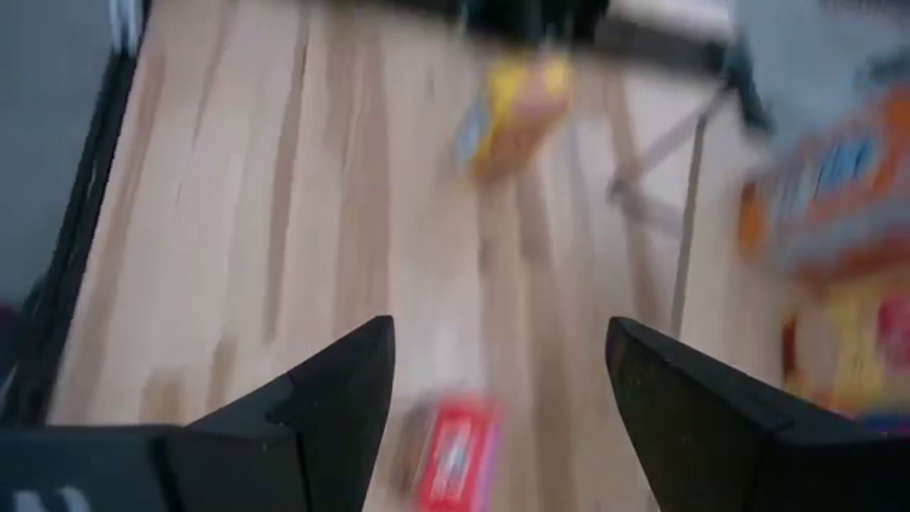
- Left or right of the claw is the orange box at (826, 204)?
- right
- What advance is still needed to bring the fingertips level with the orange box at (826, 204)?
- approx. 7.5 inches
